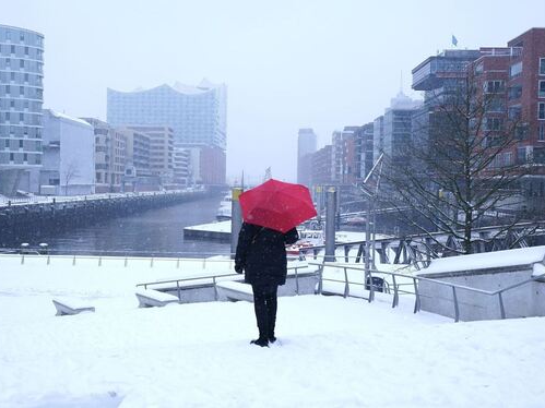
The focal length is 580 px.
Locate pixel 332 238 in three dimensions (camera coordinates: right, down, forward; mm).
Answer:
(2721, 1561, 26188)

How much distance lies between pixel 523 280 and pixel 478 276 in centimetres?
161

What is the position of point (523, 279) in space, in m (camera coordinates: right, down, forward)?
(4.86, 1.47, 11.24)

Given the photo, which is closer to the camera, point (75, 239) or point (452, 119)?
point (452, 119)

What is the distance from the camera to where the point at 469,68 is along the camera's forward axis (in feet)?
87.3

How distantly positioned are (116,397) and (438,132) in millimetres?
19608

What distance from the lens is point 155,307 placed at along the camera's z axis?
1296 centimetres

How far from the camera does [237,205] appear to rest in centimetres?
2745

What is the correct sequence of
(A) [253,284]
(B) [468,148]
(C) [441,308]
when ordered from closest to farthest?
1. (A) [253,284]
2. (C) [441,308]
3. (B) [468,148]

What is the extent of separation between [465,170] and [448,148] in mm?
3159

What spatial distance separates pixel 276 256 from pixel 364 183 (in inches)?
647

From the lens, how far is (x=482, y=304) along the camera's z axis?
1169 cm

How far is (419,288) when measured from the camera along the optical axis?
13.5 meters

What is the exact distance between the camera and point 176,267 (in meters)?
27.6

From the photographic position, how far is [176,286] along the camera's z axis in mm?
16644

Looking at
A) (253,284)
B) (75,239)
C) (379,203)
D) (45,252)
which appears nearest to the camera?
(253,284)

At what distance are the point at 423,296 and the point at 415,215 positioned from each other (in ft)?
69.8

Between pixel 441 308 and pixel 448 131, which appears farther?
pixel 448 131

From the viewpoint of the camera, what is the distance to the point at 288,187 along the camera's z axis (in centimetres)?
692

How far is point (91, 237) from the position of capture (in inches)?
2617

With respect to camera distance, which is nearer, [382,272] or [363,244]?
[382,272]

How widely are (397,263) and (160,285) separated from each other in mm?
14587

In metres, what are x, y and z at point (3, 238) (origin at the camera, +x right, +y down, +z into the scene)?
(-28.43, 3.64, 60.52)
